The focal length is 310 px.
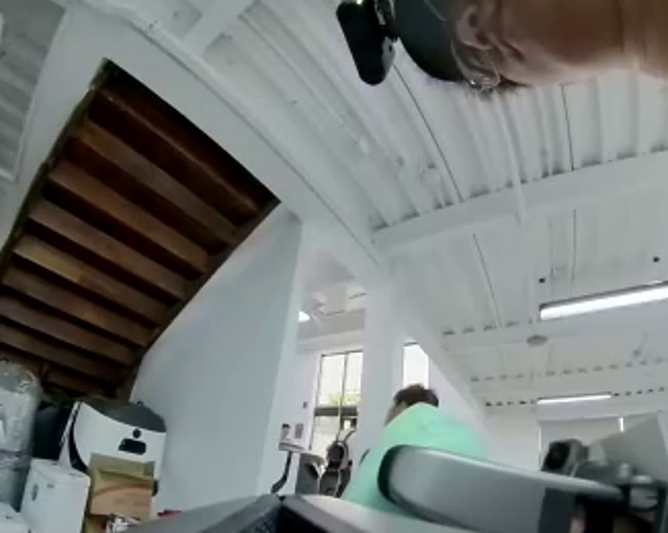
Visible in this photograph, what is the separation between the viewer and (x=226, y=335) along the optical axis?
175.5 cm

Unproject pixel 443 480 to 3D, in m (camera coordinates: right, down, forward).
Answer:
(0.045, 0.077, 0.098)

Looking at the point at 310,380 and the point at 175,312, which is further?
the point at 310,380

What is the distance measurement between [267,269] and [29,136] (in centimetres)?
174.3

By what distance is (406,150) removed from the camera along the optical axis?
1839 millimetres

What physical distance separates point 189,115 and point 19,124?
1372 millimetres

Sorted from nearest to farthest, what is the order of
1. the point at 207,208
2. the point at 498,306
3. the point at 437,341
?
the point at 207,208
the point at 498,306
the point at 437,341

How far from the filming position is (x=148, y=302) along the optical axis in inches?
79.93

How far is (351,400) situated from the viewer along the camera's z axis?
344.3 cm

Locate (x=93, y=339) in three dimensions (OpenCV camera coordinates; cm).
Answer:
(-186.5, 48.8, 190.6)

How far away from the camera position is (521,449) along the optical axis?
14.093 feet

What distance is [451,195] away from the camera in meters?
2.057

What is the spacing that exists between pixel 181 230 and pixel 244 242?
0.445 m

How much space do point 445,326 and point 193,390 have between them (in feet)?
9.143

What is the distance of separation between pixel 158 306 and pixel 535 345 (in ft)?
10.841

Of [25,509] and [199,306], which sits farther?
[199,306]

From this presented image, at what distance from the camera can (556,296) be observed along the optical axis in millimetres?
2656

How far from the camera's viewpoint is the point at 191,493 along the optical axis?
3.961ft

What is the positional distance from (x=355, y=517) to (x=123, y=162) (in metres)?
1.959

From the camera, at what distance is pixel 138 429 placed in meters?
1.284

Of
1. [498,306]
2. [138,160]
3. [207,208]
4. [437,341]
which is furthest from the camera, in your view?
[437,341]

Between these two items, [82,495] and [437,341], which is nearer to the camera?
[82,495]

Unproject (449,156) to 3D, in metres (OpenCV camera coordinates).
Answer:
(0.675, -0.648, 1.834)
